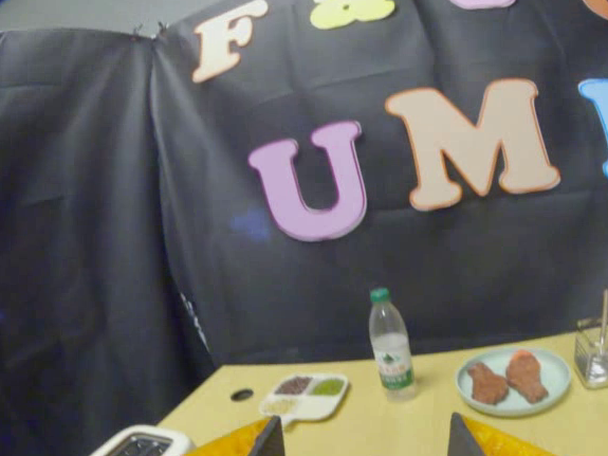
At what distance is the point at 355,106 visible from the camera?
82.8cm

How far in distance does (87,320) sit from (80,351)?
0.10 metres

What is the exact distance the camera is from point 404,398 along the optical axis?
1.780ft

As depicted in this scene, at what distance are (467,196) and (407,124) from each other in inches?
9.71

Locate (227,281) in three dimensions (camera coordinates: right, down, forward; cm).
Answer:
(-22.6, 17.2, 99.2)

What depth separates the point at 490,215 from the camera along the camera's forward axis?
0.73 metres

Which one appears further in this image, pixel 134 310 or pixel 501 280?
pixel 134 310

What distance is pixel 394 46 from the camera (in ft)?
2.55

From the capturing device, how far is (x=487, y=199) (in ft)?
2.39

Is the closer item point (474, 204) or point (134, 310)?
point (474, 204)

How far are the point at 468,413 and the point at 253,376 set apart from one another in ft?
1.75

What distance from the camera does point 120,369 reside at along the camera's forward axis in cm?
81.1

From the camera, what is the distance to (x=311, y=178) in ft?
2.90

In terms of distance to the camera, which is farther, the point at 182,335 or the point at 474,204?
the point at 182,335

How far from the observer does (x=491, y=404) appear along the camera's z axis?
1.416ft

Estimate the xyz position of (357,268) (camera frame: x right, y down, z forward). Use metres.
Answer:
(0.135, 0.116, 0.864)

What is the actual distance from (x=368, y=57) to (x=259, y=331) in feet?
3.00
